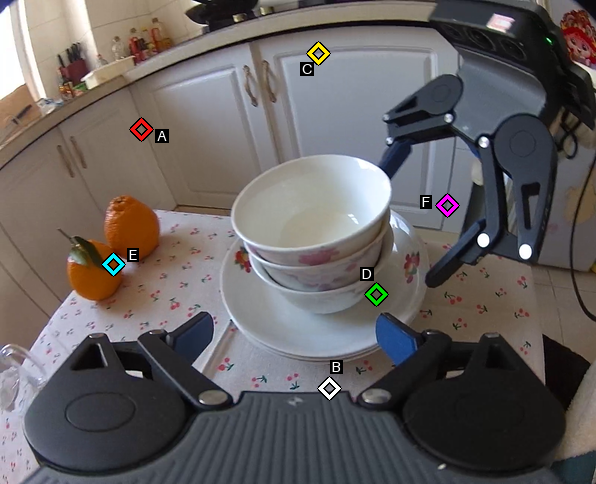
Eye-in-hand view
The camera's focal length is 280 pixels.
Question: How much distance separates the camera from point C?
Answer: 634 millimeters

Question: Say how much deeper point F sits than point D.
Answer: 609 millimeters

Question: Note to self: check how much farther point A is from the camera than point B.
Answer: 830 millimeters

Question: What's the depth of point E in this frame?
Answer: 302 millimeters

